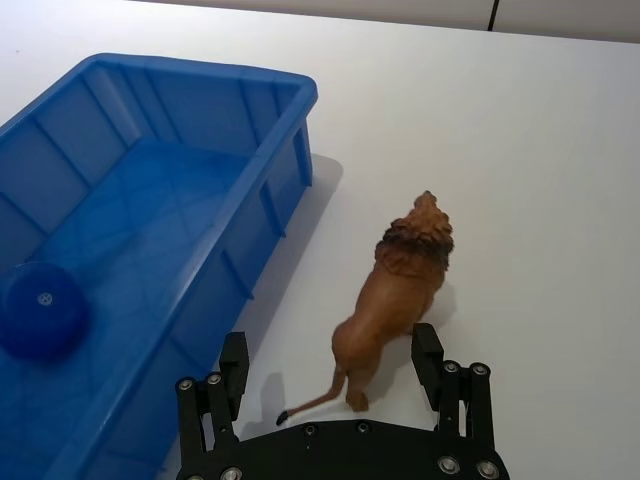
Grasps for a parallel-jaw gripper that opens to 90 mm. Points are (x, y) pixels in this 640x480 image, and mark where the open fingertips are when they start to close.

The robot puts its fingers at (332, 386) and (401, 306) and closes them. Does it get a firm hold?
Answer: No

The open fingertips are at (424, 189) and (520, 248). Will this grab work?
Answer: No

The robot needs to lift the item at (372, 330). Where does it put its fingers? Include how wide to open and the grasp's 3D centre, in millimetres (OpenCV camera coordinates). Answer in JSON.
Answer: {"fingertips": [[331, 305], [422, 362]], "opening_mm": 51, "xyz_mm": [28, 45, 190]}

